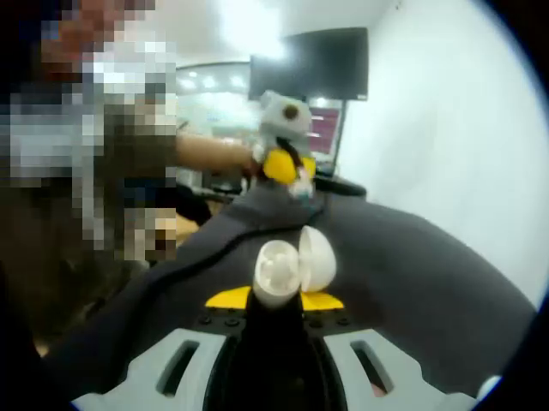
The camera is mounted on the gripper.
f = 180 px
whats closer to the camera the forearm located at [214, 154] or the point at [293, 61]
forearm located at [214, 154]

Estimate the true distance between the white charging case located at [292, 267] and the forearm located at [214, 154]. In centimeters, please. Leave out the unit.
29.4

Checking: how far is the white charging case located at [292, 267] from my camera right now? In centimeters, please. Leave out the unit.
11.1

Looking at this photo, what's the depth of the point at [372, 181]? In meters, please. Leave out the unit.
1.166

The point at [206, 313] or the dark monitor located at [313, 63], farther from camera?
dark monitor located at [313, 63]

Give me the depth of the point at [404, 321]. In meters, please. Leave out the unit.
0.096

